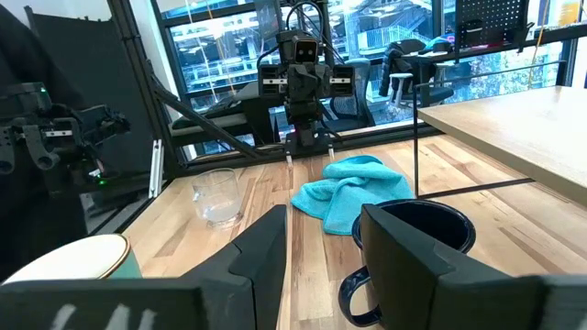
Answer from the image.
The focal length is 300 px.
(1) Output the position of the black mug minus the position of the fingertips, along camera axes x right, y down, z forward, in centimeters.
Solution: (12.4, 3.4, 18.4)
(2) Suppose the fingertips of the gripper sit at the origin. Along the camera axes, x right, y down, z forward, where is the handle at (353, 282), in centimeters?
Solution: (3.5, 7.9, 13.7)
